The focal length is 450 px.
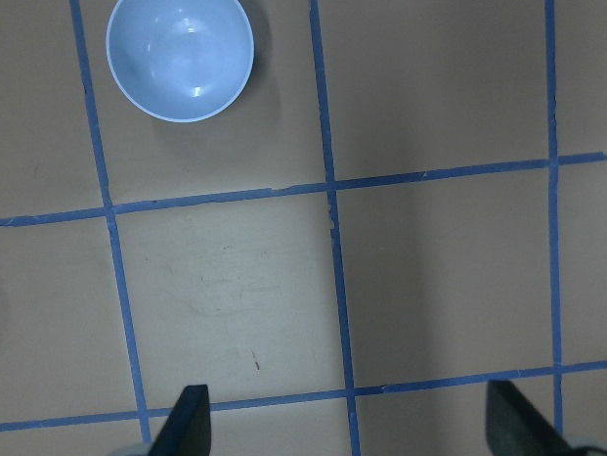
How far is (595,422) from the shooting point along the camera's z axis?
52.6 centimetres

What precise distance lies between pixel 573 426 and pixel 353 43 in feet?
1.654

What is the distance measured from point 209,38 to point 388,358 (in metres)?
0.395

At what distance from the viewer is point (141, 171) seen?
0.489m

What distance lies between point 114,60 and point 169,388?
35.5cm

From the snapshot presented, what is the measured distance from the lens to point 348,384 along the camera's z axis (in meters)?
0.521

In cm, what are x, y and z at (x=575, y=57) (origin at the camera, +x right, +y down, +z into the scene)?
(28.6, -17.9, 47.2)

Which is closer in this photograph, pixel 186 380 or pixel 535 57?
pixel 535 57

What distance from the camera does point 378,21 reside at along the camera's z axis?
46.7cm

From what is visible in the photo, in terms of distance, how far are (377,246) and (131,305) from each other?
28.2 centimetres

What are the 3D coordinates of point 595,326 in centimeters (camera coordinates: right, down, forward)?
(33.4, 11.2, 51.2)

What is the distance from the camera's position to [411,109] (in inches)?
18.86

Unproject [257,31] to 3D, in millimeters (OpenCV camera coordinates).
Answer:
(-47, -202, 468)

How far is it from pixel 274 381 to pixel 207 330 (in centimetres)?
9.6

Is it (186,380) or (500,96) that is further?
(186,380)

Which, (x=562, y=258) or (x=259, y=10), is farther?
(x=562, y=258)

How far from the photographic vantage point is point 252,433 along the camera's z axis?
20.82 inches

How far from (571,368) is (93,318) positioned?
549 mm

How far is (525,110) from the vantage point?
0.479 meters

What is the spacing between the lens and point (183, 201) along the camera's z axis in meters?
0.493

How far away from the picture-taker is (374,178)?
1.605 ft
